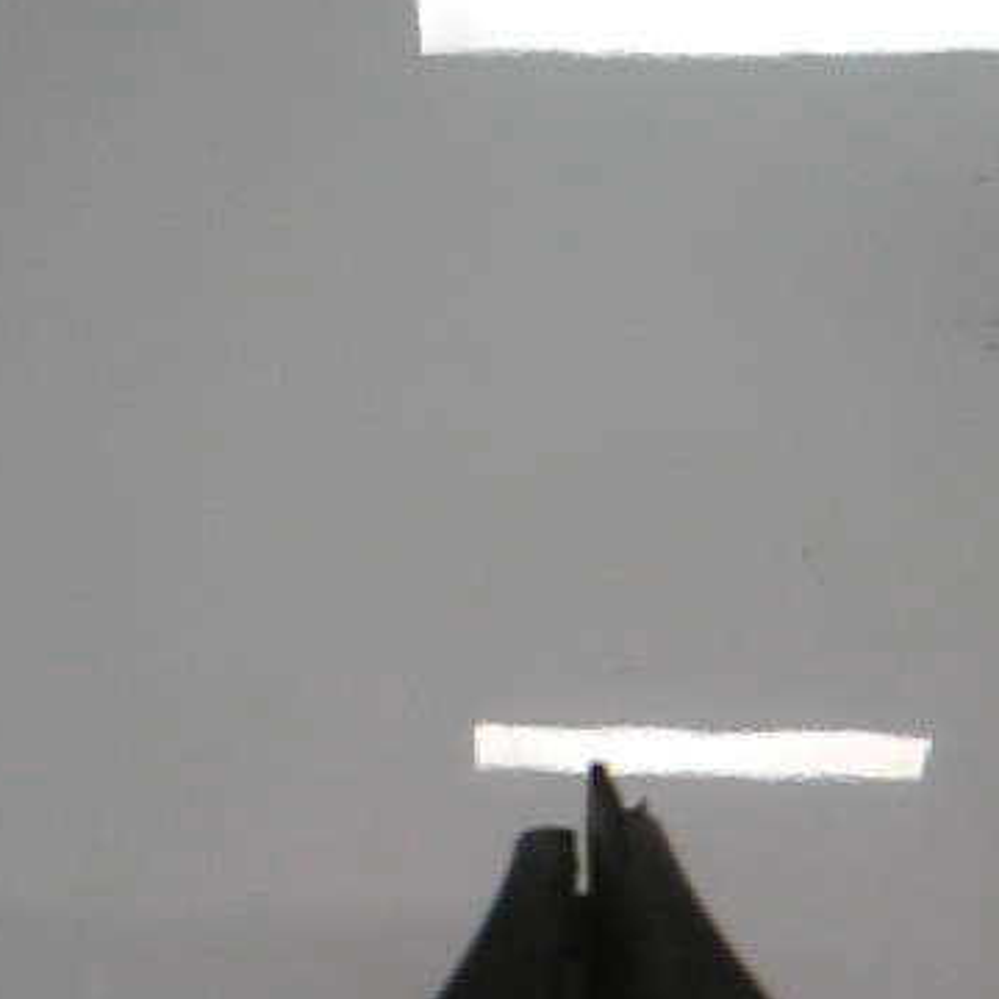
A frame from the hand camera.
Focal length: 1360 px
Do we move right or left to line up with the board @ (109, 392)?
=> That's left.
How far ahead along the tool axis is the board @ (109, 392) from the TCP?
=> 251 mm along the approach axis.
